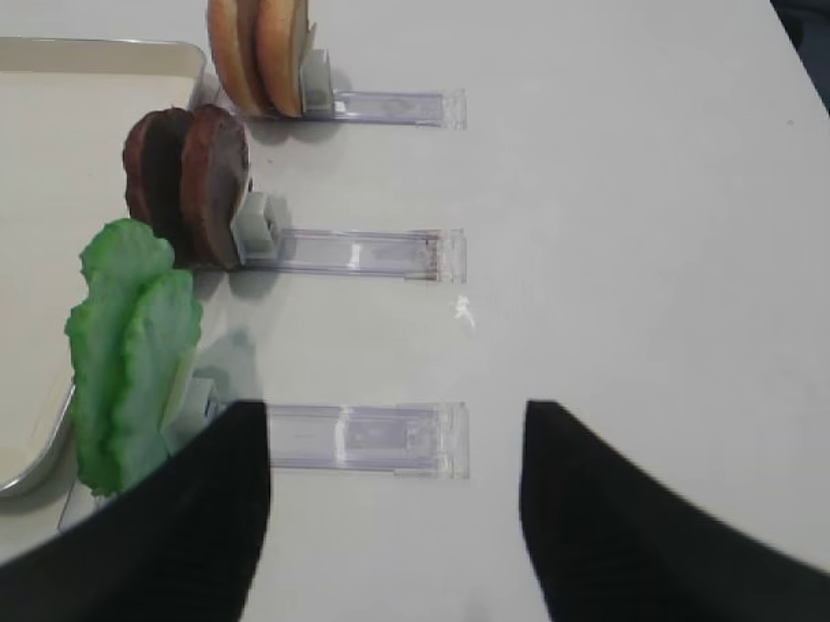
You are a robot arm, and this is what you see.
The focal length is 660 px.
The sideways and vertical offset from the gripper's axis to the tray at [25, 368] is 0.205 m to the left and 0.101 m down.
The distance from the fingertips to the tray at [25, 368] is 0.324 m.
